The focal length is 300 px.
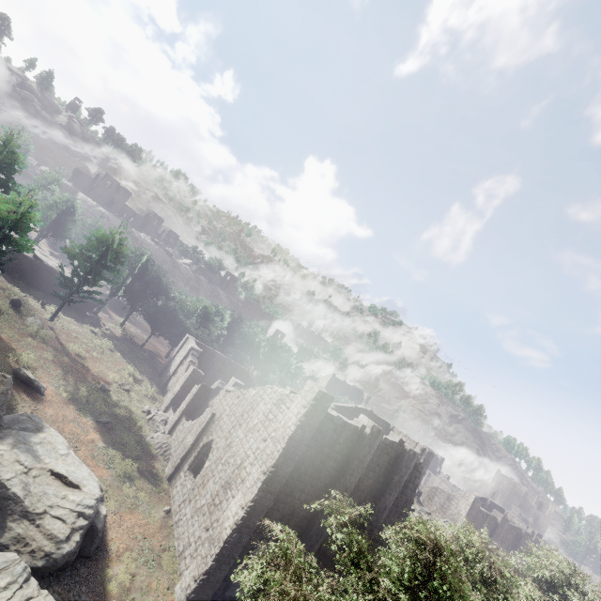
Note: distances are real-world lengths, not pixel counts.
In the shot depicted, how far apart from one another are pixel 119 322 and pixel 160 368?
12600 mm

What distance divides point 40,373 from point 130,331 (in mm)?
30560

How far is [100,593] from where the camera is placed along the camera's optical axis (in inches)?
512

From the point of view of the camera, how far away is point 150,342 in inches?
2160

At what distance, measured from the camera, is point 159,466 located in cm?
2380

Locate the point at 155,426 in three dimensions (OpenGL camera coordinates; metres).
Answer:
(-13.68, -11.91, -28.33)

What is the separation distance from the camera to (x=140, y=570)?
1528 cm

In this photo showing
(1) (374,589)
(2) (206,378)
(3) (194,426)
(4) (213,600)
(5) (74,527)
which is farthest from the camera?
(2) (206,378)

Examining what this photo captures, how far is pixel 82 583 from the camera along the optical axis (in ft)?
41.9

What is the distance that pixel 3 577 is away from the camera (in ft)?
30.9

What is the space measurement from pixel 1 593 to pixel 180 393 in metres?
23.4

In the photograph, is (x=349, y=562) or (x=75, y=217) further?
(x=75, y=217)

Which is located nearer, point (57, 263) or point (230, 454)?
point (230, 454)

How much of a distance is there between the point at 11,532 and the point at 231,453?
1043 cm

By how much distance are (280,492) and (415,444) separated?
63.8 ft

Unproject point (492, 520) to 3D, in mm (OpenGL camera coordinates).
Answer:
(23146, -26542, -36219)

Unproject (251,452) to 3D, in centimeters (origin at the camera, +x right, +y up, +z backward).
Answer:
(-297, -914, -1811)

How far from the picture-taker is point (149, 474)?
2219cm

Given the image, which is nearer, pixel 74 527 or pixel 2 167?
pixel 74 527

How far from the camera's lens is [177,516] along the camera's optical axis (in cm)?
1981

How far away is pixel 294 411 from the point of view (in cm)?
1673

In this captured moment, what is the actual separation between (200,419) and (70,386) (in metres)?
10.6

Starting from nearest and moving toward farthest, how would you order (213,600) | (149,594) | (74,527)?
(74,527)
(149,594)
(213,600)
